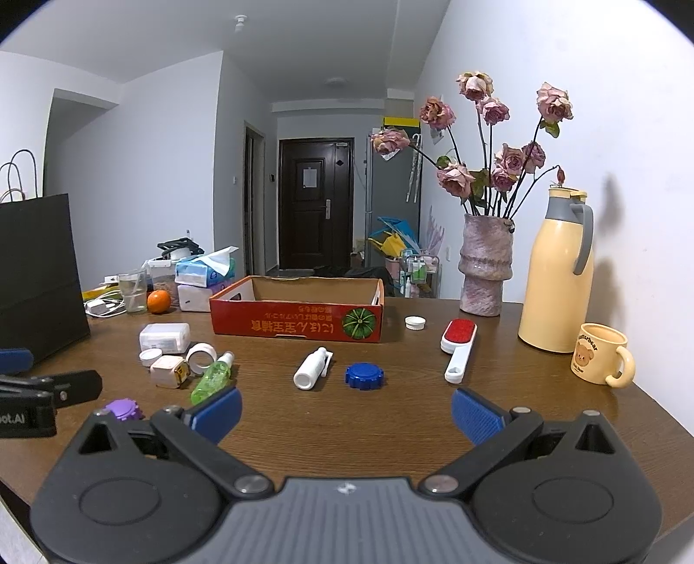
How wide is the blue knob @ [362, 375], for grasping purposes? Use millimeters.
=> Just about 52 mm.
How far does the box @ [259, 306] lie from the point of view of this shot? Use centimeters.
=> Roughly 57.3 cm from the viewpoint.
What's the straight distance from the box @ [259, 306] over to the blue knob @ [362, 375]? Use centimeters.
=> About 24.8 cm apart.
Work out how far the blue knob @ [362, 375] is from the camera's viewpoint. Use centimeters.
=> I'd say 43.4 cm.
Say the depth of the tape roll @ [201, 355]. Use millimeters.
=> 441 mm, roughly.
